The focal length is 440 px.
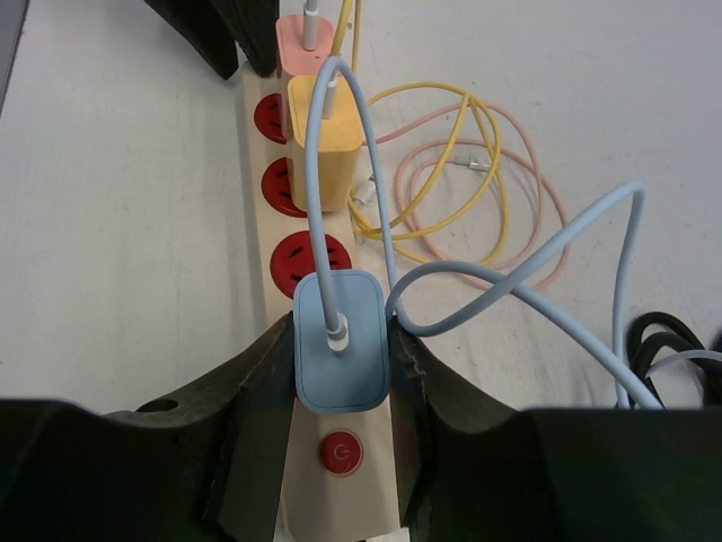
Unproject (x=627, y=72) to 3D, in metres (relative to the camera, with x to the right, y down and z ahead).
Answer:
(0.222, -0.171, 0.365)

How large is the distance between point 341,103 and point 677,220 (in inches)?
10.32

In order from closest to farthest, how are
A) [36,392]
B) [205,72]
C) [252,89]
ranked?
[36,392]
[252,89]
[205,72]

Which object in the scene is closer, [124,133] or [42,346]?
[42,346]

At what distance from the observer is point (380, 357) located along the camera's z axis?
5.04 inches

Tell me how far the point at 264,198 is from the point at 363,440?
0.119m

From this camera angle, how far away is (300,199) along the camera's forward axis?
0.201 m

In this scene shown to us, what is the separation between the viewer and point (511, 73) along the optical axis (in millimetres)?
335

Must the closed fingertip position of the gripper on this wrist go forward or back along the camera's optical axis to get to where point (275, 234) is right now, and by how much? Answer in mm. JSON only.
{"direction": "forward", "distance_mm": 54}

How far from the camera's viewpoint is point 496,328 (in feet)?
0.786

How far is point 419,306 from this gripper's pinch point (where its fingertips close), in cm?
9.4

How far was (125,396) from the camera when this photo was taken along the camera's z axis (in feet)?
0.618

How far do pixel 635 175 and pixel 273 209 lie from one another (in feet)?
0.867

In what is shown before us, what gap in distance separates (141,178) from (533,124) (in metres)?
0.260

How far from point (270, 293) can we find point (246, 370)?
9.9 centimetres

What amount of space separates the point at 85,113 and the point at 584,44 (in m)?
0.381

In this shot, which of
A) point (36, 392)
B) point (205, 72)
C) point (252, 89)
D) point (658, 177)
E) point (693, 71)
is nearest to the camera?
point (36, 392)

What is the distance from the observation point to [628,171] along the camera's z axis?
1.034ft

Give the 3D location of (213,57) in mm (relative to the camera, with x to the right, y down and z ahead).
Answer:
(-86, -129, 255)

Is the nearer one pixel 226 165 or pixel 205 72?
pixel 226 165

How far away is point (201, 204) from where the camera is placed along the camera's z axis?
0.771 feet

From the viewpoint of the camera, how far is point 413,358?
4.08 inches

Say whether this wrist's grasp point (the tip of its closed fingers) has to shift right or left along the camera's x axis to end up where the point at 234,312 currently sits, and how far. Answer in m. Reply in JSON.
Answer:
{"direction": "left", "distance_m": 0.055}

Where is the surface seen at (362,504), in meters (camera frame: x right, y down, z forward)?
(0.000, 0.084, 0.163)

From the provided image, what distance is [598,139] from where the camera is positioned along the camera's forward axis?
32.3 cm

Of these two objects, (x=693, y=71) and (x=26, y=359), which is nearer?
(x=26, y=359)

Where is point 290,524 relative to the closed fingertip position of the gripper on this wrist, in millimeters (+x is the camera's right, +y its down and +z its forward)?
(-20, 74, 11)
